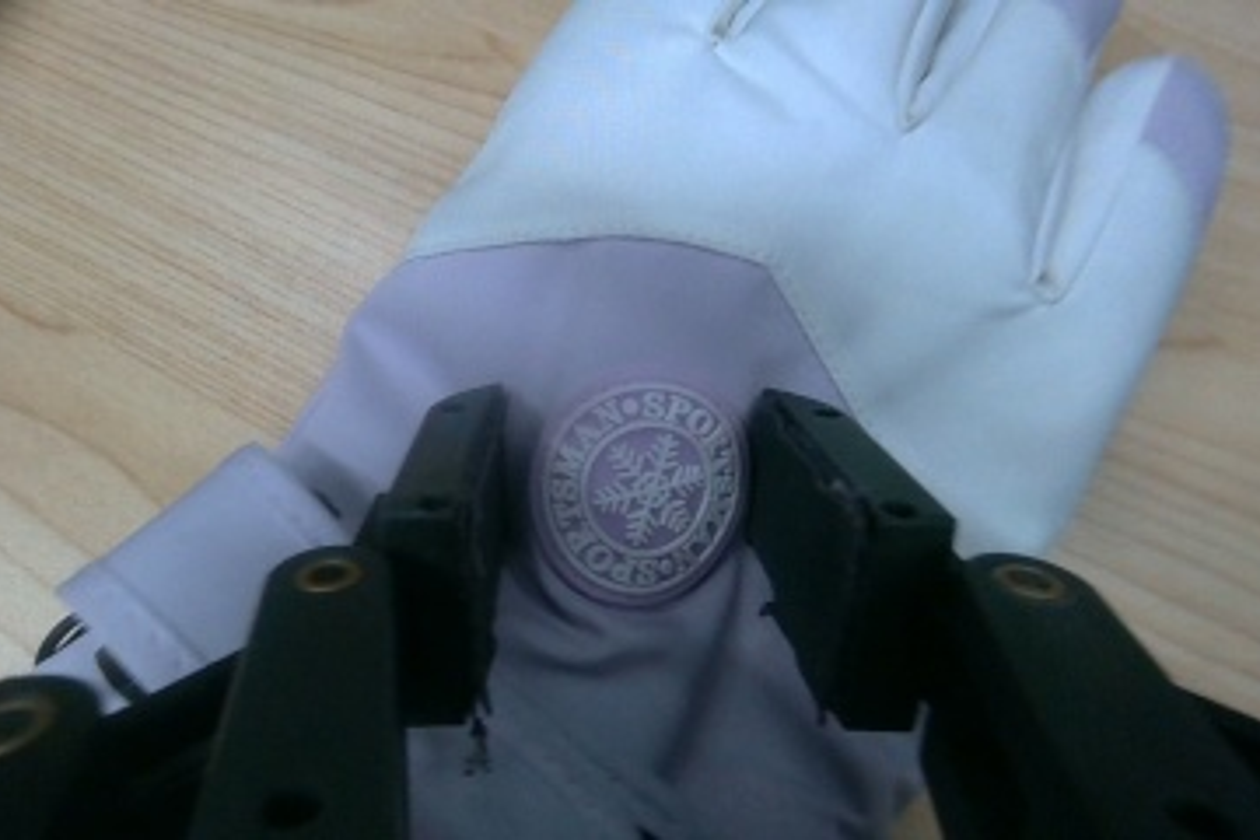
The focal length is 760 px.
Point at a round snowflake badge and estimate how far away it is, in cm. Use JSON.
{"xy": [638, 491], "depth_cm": 9.5}
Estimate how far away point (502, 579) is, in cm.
9.8
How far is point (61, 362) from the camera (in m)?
0.135
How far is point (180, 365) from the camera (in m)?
0.135
